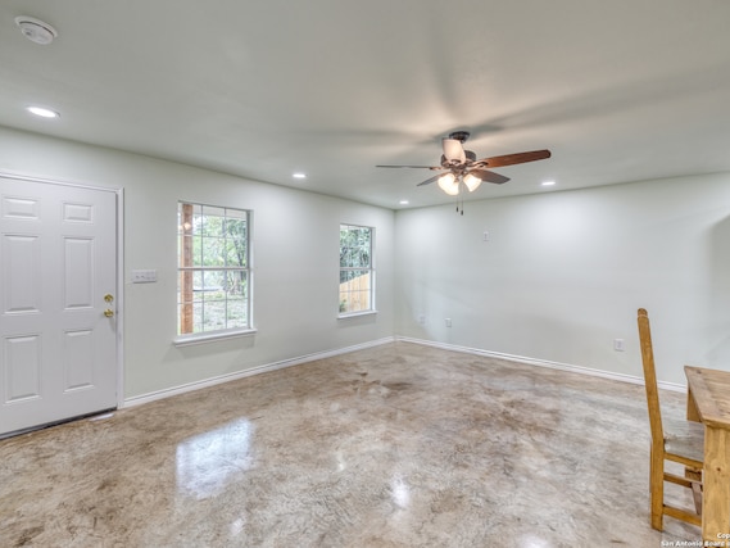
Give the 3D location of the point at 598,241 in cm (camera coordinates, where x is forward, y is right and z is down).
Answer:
(450, 297, -41)

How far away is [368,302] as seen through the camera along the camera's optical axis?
6169 millimetres

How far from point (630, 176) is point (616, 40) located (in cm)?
299

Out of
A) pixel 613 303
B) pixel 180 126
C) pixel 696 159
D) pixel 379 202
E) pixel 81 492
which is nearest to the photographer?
pixel 81 492

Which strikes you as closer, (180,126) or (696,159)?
(180,126)

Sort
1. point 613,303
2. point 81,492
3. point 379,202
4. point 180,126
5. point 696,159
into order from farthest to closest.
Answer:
point 379,202, point 613,303, point 696,159, point 180,126, point 81,492

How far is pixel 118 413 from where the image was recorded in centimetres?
319

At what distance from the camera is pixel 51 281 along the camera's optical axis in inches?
115

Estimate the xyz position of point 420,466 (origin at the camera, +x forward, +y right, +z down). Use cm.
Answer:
(242, 38, 132)

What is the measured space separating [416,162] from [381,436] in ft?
8.42

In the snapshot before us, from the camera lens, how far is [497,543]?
1.76 meters

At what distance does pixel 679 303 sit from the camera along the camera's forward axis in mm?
4006

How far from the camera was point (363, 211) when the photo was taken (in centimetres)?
584

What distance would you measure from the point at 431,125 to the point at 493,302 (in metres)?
3.47

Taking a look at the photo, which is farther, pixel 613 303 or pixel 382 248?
pixel 382 248

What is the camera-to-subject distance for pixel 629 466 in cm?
244

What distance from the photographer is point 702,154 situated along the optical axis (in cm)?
320

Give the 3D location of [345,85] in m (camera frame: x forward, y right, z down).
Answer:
(2.05, -0.11, -1.10)

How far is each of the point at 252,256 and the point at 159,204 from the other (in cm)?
116

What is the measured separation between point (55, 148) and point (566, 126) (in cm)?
411

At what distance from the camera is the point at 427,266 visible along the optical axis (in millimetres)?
6046

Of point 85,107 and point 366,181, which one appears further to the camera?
point 366,181

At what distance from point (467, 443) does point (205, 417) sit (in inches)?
89.6
